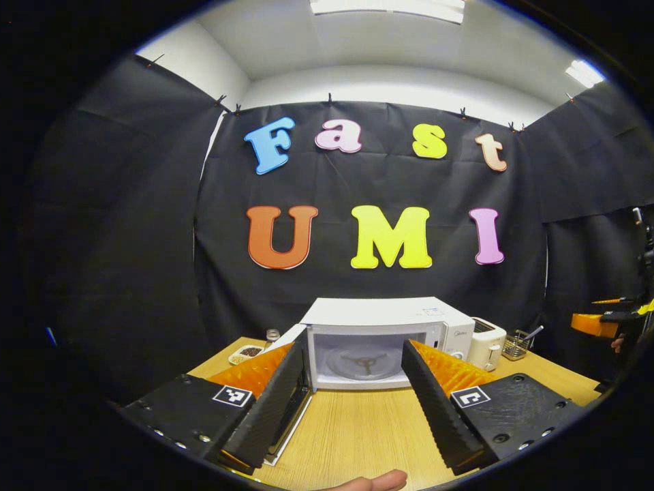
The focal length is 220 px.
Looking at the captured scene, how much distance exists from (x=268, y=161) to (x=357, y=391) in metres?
1.025

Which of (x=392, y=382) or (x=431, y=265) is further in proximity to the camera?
(x=431, y=265)

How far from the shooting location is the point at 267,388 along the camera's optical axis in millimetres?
80

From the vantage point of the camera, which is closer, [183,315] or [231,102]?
[183,315]

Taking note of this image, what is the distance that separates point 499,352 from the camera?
371 mm

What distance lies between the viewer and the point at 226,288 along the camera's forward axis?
2.728 feet

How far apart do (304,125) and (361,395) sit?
3.960ft

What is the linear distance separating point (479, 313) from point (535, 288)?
1.121 feet

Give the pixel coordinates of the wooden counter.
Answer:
(361, 423)

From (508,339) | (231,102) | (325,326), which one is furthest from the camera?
(231,102)

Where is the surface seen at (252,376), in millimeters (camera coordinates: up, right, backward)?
(-76, -42, -90)

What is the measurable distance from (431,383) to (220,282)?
3.009 ft

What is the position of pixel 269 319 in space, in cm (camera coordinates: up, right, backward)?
(-33.5, -24.1, -81.8)

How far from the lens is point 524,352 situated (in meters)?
0.390

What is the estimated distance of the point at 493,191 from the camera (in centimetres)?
78.9

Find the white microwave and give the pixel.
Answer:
[388, 341]

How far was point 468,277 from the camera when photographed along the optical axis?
763mm

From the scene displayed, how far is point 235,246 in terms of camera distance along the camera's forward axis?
0.847 metres

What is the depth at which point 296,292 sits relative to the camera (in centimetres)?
82.8
